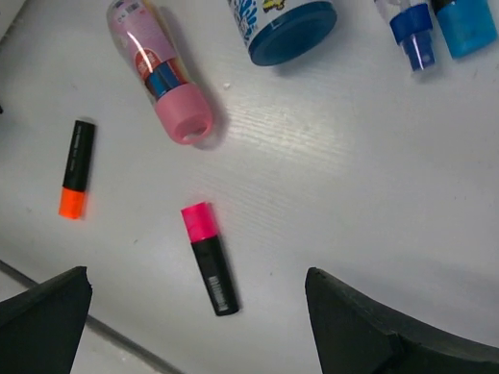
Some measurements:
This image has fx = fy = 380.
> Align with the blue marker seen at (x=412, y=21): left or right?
right
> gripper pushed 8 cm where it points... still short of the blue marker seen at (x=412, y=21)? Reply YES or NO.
YES
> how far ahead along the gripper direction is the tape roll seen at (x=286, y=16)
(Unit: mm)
Around 176 mm forward.
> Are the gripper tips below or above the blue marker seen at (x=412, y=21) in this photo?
The gripper tips appear below the blue marker seen at (x=412, y=21) in the photo.
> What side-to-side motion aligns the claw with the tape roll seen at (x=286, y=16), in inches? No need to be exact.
Looks like 2 in right.
